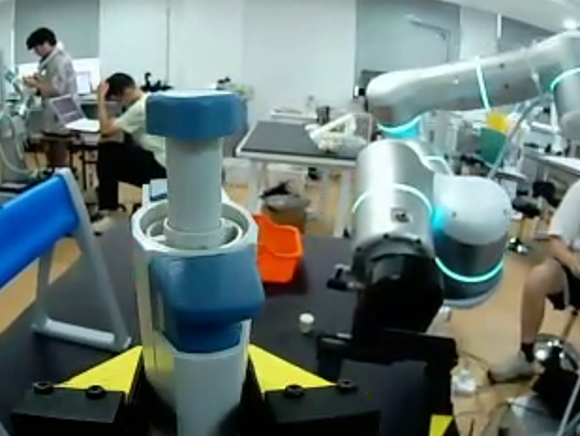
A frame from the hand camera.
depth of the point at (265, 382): 8.6 cm.
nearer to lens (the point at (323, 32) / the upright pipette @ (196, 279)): The upright pipette @ (196, 279).
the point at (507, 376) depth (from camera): 160.7 cm.
